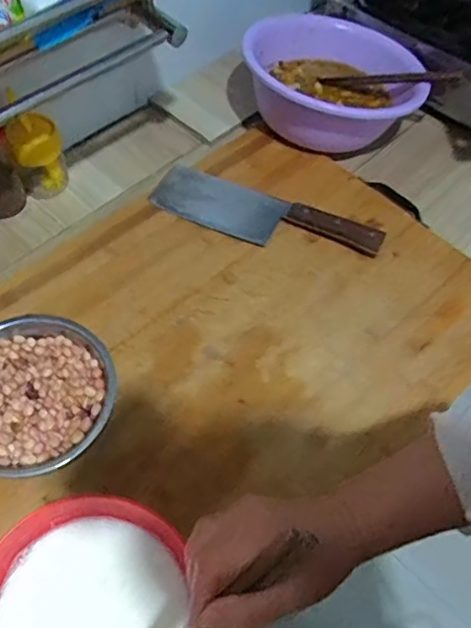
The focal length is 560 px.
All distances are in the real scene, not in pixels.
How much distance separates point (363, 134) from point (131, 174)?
31.2 centimetres

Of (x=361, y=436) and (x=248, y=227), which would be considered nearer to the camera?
(x=361, y=436)

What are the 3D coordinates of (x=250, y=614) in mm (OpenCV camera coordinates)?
(8, 167, 309)

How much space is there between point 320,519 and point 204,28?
1390 mm

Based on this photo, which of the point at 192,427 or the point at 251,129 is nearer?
the point at 192,427

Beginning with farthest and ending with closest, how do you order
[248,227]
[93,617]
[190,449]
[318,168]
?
[318,168] → [248,227] → [190,449] → [93,617]

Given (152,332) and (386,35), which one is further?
(386,35)

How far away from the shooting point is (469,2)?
0.789m

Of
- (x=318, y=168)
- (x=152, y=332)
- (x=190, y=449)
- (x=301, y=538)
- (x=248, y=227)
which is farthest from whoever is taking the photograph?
(x=318, y=168)

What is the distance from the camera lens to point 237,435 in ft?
1.832

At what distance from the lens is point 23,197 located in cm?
70.3

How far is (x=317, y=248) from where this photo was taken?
0.691 m

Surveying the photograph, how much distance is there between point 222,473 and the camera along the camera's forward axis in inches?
21.12

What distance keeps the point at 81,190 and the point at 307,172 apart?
0.304 m

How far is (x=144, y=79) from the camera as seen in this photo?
2.638 feet

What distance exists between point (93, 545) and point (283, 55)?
32.34 inches

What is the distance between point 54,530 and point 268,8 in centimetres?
118.4

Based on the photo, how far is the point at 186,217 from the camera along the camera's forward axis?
27.99 inches

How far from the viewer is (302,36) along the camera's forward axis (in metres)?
0.887

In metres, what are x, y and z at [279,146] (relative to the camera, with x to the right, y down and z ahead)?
(0.057, -0.227, 0.771)

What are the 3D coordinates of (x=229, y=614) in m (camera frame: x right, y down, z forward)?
(-0.004, 0.167, 0.309)

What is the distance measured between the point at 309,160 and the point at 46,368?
1.468ft

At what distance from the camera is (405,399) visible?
601mm
